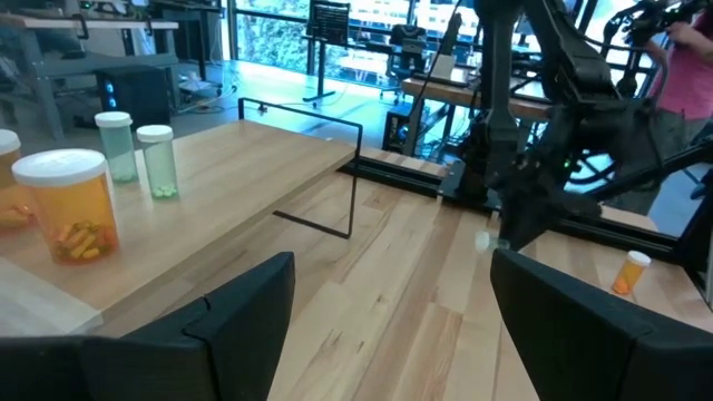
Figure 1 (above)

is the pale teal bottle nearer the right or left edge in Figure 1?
left
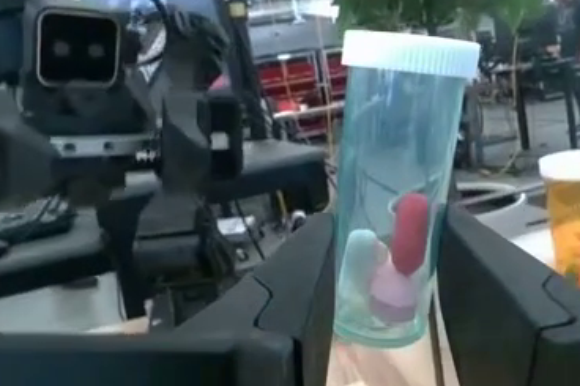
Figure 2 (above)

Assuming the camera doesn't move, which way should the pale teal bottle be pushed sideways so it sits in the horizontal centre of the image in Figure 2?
left
